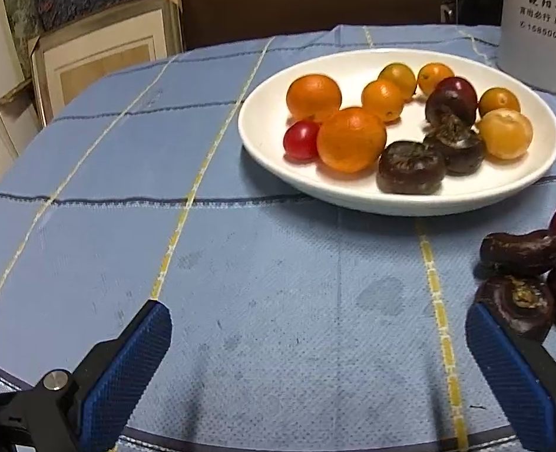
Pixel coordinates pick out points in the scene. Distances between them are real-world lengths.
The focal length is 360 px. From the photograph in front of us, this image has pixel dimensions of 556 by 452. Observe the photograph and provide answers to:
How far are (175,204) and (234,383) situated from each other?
14.8 cm

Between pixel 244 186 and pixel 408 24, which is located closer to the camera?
pixel 244 186

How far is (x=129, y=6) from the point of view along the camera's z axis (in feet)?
3.127

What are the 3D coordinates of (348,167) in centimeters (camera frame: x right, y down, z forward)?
(4.5, -3.7, 22.6)

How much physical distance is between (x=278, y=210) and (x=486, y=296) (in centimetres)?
14.2

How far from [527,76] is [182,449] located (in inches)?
18.74

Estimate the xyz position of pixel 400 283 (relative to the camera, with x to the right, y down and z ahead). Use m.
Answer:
(0.064, 0.031, 0.183)

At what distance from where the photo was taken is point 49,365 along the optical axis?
177 millimetres

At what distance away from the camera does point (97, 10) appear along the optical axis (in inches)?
38.95

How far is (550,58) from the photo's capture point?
0.290m

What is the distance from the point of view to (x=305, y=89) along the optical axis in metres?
0.272

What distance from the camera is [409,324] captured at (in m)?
0.165

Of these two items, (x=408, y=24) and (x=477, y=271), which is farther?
(x=408, y=24)

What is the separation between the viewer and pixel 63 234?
0.261 meters

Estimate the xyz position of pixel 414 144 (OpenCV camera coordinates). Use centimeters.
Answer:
(8.7, -5.2, 21.7)

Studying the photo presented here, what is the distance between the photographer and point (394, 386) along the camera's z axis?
0.145 meters

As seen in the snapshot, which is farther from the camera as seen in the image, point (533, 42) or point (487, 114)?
point (533, 42)

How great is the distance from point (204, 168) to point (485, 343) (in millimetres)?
249

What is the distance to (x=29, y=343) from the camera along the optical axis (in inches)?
7.41

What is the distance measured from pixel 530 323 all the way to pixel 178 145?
12.29 inches

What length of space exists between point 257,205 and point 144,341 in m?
0.159

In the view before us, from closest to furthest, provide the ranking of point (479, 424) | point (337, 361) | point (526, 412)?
1. point (526, 412)
2. point (479, 424)
3. point (337, 361)

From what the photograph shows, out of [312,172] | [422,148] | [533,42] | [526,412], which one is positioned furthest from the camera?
[533,42]
